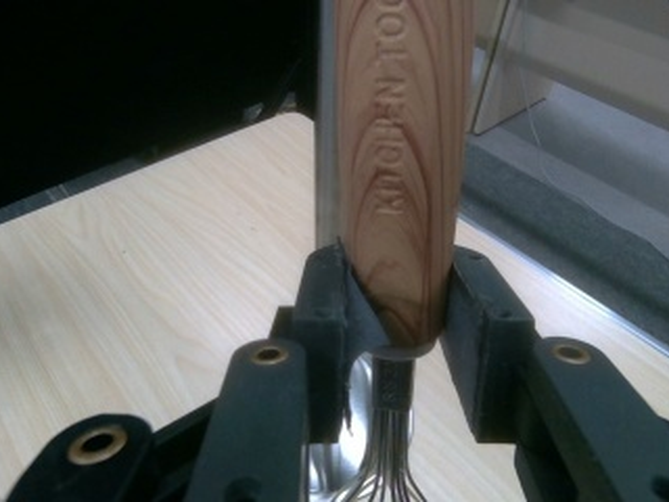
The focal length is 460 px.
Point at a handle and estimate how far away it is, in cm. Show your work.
Location: (402, 189)
Edge pixels: (339, 173), (460, 173)
Size in pixels = 460 - 339 = 121 px
Real size: about 2.3 cm
Depth = focal length * real size / size in pixels = 460 * 2.3 / 121 = 8.7 cm
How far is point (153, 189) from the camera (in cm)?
55.9
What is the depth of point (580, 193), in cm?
174.5
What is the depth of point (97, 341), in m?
0.415
